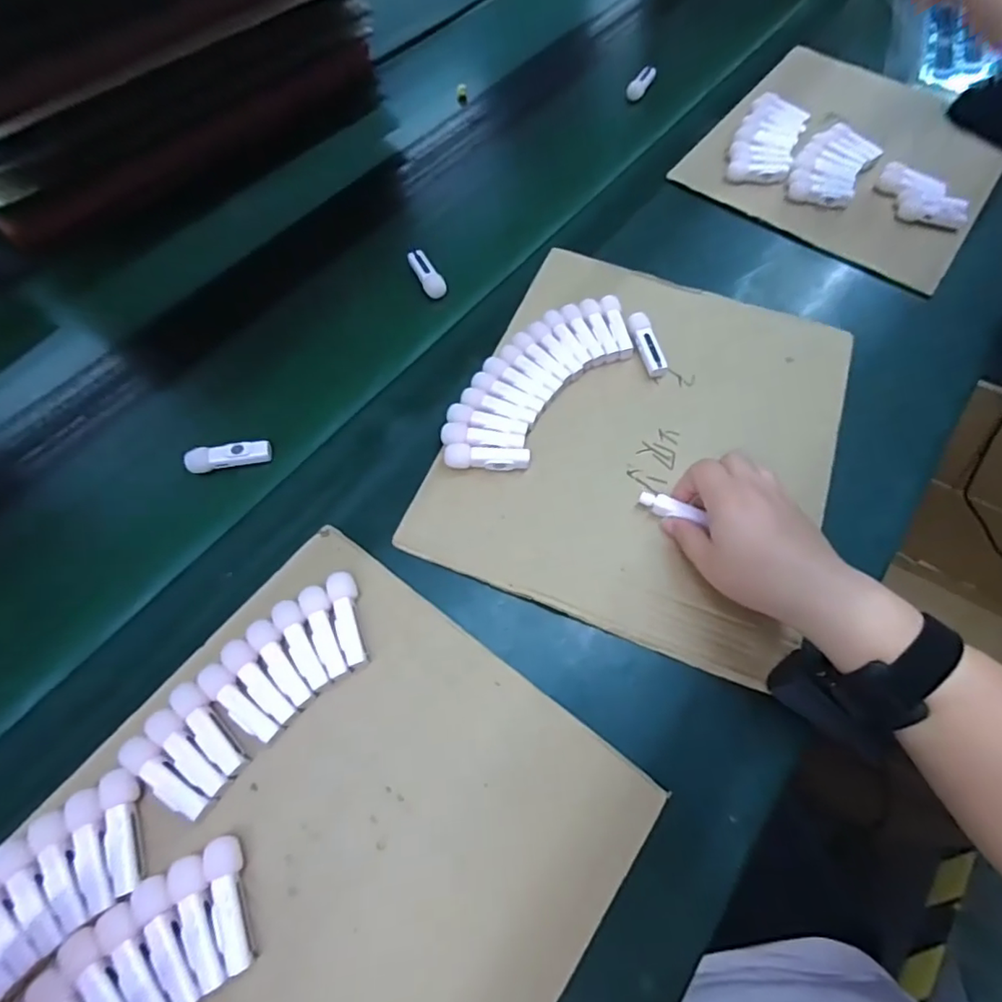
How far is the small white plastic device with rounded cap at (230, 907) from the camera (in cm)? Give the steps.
Edges: (219, 837), (238, 975)
True size: about 7.7 cm
Size in the image = sqrt((238 - 219)^2 + (975 - 837)^2) = 139 px
Focal length: about 560 px
Distance = focal length * true size / size in the image = 560 * 7.7 / 139 = 31.0 cm
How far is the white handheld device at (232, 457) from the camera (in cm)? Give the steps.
Edges: (183, 463), (272, 451)
True size: about 7.2 cm
Size in the image = sqrt((272 - 183)^2 + (463 - 451)^2) = 90 px
Distance = focal length * true size / size in the image = 560 * 7.2 / 90 = 44.8 cm
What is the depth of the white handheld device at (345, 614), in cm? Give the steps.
Edges: (338, 571), (359, 664)
True size: about 6.5 cm
Size in the image = sqrt((359 - 338)^2 + (664 - 571)^2) = 95 px
Distance = focal length * true size / size in the image = 560 * 6.5 / 95 = 38.3 cm
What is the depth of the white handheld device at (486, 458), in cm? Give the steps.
Edges: (442, 455), (530, 460)
True size: about 6.9 cm
Size in the image = sqrt((530 - 442)^2 + (460 - 455)^2) = 88 px
Distance = focal length * true size / size in the image = 560 * 6.9 / 88 = 43.9 cm
